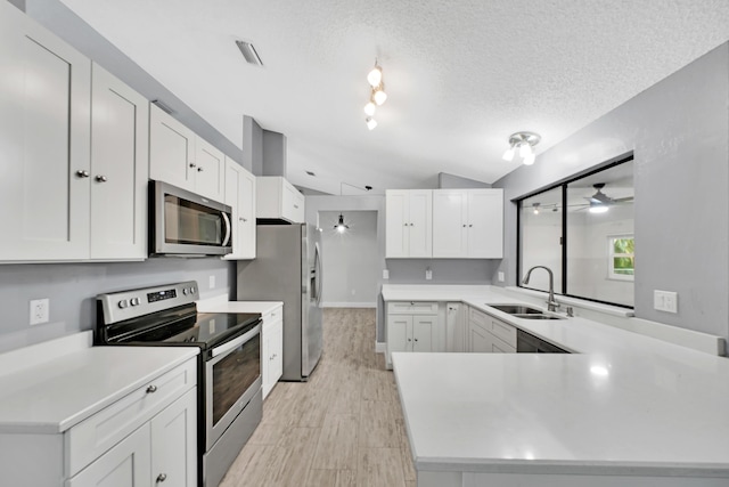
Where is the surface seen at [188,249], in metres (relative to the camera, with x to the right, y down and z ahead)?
(-1.09, 0.04, 1.92)

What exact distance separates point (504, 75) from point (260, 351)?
2581mm

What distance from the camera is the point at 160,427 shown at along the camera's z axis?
4.40ft

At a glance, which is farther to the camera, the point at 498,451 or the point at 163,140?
the point at 163,140

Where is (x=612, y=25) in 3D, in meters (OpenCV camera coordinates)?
(1.08, -0.95, 1.35)

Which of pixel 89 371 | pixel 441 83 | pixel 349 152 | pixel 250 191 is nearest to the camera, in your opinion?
pixel 89 371

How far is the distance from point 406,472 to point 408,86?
2.47 metres

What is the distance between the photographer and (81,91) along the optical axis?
1.28 m

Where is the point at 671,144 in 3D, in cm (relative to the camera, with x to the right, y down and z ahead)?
(161, -52, 163)

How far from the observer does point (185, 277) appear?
247cm

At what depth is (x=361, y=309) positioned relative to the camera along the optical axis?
7.59 metres

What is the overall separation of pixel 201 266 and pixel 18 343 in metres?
1.40

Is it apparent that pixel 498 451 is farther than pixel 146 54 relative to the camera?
No

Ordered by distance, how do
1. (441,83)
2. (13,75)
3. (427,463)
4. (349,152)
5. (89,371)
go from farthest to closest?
(349,152) > (441,83) > (89,371) > (13,75) > (427,463)

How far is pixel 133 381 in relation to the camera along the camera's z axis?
3.94ft

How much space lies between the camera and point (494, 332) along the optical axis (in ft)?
8.33

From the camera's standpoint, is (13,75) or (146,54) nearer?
(13,75)

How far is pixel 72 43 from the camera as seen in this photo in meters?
1.76

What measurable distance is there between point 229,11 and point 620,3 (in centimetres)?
188

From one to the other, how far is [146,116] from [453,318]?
315 centimetres

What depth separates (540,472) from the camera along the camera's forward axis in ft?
2.22

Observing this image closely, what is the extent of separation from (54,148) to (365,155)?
9.53ft

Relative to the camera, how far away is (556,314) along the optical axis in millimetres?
2453
